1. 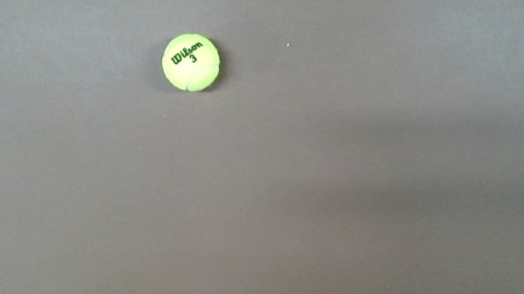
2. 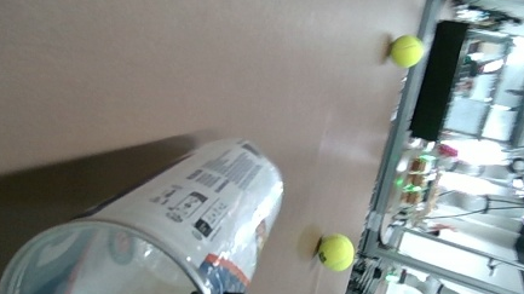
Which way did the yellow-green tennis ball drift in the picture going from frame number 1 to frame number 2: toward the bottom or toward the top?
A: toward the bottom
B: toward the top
A: toward the bottom
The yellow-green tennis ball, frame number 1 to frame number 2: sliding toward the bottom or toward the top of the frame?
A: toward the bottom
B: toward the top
A: toward the bottom
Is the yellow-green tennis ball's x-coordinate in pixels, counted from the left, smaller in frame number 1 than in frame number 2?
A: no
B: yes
B: yes
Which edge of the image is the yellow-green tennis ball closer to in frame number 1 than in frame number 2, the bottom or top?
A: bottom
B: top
B: top
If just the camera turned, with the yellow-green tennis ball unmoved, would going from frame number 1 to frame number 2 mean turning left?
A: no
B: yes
B: yes
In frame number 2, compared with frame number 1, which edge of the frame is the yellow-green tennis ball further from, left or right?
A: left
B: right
A: left
